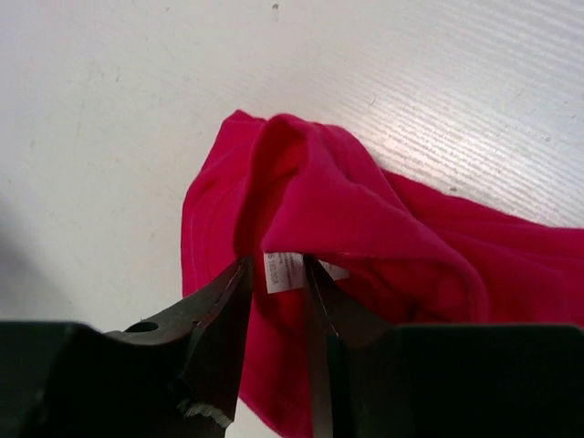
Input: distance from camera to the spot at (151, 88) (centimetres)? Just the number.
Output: 26.2
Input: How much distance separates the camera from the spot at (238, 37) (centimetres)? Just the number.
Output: 23.0
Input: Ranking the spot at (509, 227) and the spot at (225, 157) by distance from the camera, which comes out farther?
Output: spot at (225, 157)
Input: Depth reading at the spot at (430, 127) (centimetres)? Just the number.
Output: 18.5
